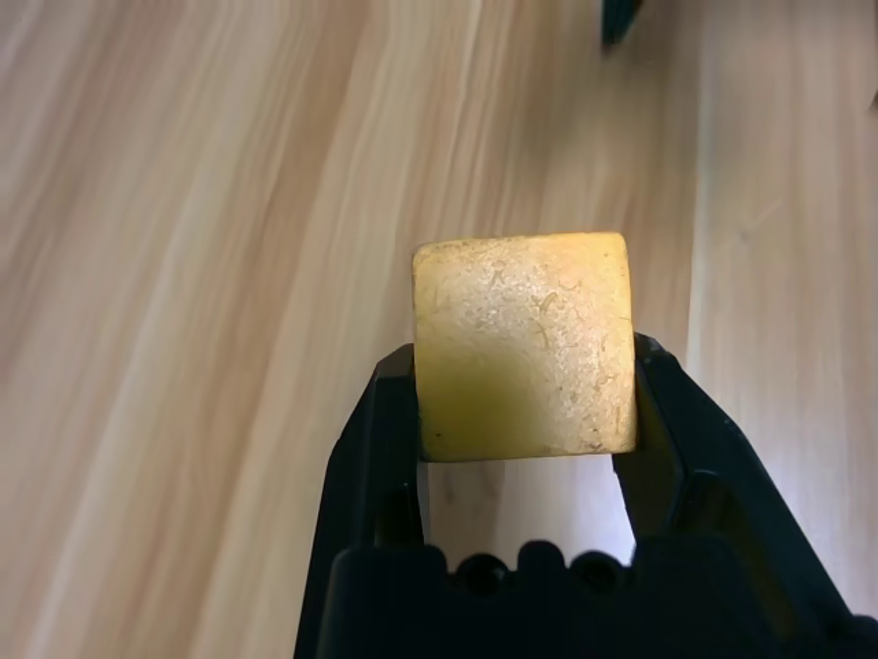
Query: Width across the yellow block located at x=526, y=335, please. Reply in plain English.
Result: About 4.0 cm.
